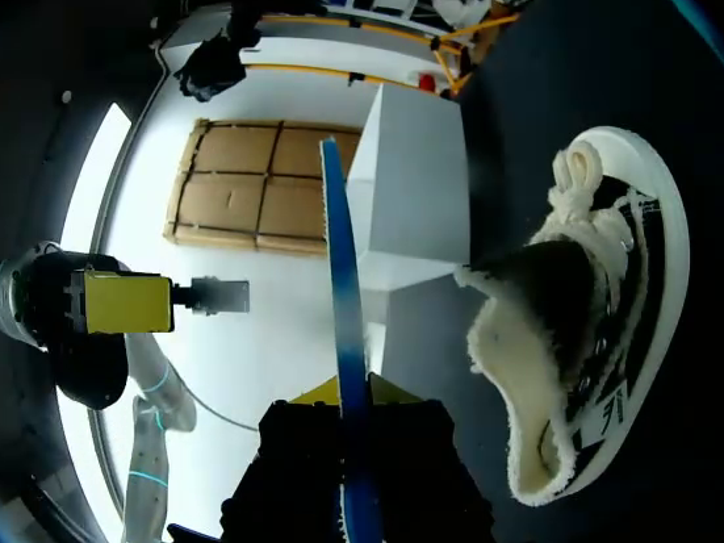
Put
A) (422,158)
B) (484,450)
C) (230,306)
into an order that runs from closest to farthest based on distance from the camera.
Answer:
(230,306) → (484,450) → (422,158)

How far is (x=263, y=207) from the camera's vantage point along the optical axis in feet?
4.58

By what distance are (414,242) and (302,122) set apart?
4.902 ft

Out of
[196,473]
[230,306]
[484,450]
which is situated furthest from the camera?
[196,473]

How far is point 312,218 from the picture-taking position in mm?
1417

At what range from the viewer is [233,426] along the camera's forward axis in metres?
1.33

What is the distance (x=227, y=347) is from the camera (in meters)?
1.39

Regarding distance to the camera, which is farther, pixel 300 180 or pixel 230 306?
pixel 300 180

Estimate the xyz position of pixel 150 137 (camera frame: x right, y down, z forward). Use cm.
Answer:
(-151.9, -97.9, 140.2)

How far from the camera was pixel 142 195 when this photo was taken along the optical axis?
136.0 cm

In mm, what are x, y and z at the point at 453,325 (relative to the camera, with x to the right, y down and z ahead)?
(130, 76, 374)

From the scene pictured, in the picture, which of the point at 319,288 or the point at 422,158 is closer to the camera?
the point at 422,158

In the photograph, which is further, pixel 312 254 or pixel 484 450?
pixel 312 254

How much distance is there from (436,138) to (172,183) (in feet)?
5.24

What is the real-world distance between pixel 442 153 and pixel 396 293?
366 mm

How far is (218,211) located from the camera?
4.461 ft

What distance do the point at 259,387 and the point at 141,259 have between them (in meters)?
1.07

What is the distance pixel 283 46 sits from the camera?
1462mm

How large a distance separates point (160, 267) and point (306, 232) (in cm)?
93.3

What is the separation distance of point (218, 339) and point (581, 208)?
162.1cm

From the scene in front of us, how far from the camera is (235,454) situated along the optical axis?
1301mm

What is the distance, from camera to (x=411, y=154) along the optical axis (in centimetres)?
36.0

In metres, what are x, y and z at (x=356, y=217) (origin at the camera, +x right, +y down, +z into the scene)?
(-0.014, -0.138, 0.705)
